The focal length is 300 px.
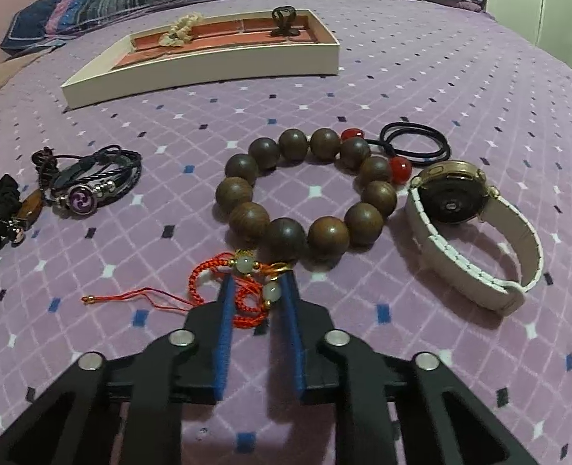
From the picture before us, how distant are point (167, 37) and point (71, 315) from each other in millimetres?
463

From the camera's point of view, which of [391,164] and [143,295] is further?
[391,164]

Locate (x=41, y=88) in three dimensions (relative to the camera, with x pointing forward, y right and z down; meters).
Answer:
(0.381, -0.473, -0.276)

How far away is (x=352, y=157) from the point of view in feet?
0.556

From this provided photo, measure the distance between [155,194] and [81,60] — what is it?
0.594 m

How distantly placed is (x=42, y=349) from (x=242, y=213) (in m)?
0.125

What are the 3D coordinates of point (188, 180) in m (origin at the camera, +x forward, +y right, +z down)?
(0.175, -0.060, -0.032)

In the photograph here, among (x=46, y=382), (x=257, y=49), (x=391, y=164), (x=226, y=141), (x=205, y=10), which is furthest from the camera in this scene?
(x=205, y=10)

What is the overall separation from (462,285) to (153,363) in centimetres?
12.4

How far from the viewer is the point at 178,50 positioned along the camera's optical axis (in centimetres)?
37.4

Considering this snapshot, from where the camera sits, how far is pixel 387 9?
1.890 ft

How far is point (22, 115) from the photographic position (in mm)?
299

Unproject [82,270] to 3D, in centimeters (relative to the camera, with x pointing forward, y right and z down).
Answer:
(13.2, -10.8, 2.3)

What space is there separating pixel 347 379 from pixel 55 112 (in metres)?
0.427

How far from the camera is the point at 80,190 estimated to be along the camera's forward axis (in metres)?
0.151

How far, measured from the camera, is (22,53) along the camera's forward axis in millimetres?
674

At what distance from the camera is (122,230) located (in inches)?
5.92

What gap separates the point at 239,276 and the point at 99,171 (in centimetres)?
14.4

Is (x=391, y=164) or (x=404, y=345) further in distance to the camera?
(x=391, y=164)

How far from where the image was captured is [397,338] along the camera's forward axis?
0.112m

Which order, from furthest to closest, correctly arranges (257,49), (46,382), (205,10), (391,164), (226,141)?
(205,10)
(257,49)
(226,141)
(391,164)
(46,382)

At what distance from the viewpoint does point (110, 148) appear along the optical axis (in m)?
0.201
